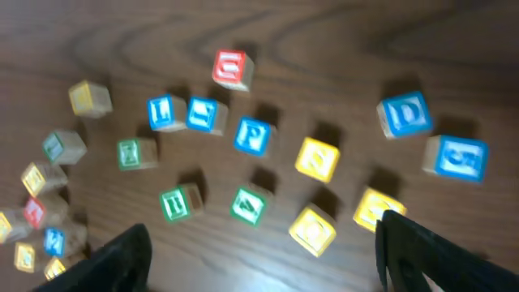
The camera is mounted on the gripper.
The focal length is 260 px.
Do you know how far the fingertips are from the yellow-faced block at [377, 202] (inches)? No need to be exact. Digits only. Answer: 6
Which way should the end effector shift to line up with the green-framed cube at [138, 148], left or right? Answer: left
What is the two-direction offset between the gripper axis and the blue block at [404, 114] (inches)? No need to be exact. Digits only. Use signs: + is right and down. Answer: (5, 0)
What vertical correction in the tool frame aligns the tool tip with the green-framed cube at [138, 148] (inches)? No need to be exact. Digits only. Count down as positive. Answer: 2
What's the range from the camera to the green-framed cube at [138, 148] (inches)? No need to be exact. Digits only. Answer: 11
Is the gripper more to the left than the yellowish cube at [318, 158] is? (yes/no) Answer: yes
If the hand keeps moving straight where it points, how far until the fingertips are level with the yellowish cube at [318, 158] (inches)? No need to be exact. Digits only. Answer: 5
